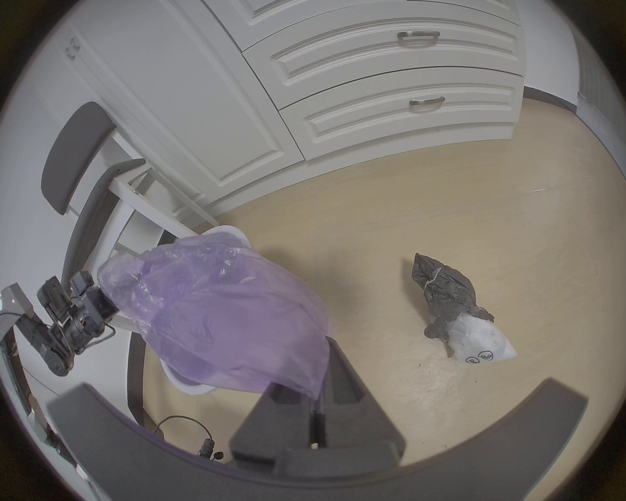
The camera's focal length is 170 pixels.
Operator: Estimate depth: point (x=374, y=134). In cm, please. Just the number.
Robot: 41.5
Operator: Give me the range from the camera to point (x=430, y=336). In cm, please. Just the number.
Robot: 24.5
Operator: How far back from the lens is point (x=266, y=178), in cm? Just the number.
Robot: 58.5
